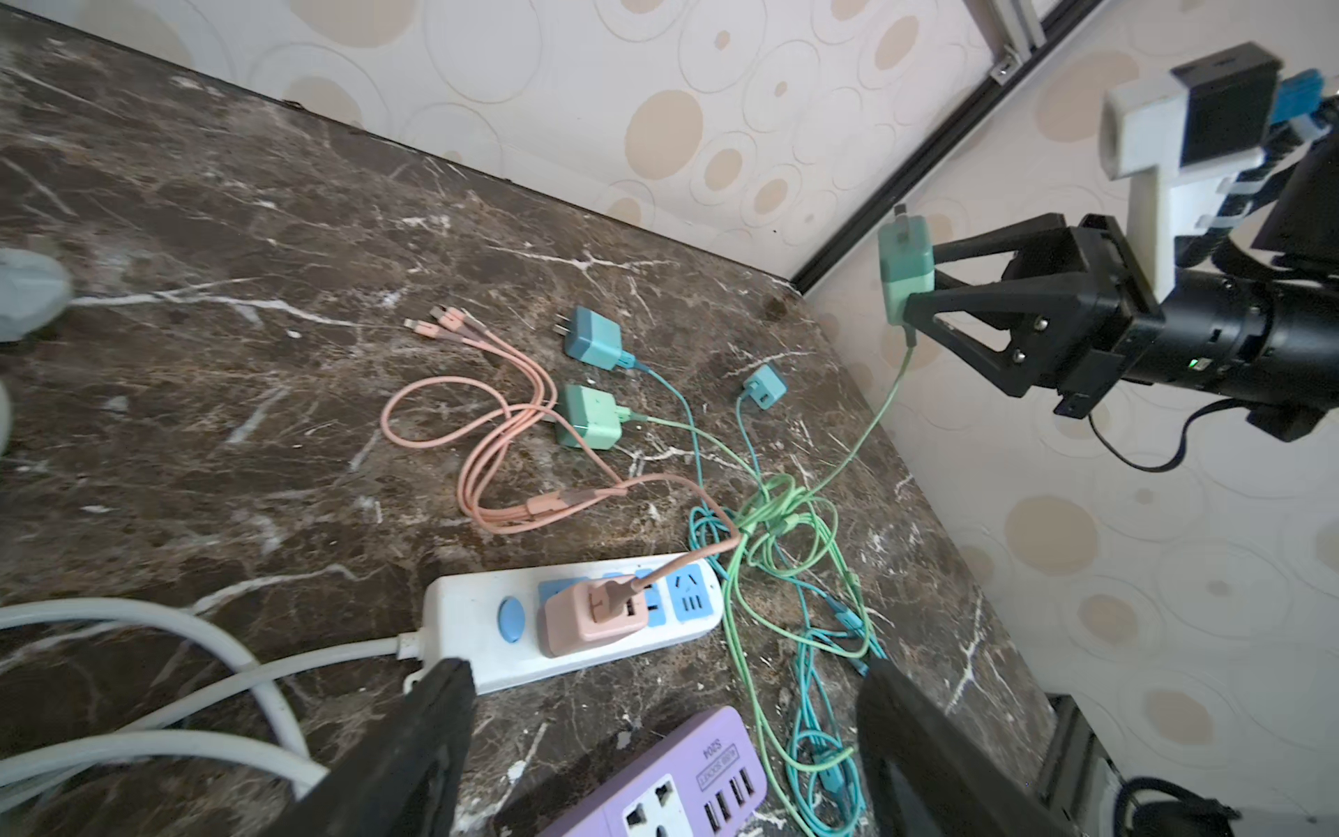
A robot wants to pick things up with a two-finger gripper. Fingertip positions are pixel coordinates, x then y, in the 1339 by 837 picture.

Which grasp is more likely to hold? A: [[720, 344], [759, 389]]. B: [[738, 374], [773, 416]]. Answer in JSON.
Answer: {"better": "B", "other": "finger_hits_object"}

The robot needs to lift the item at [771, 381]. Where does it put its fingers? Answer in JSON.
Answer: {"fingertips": [[739, 375], [773, 415]]}

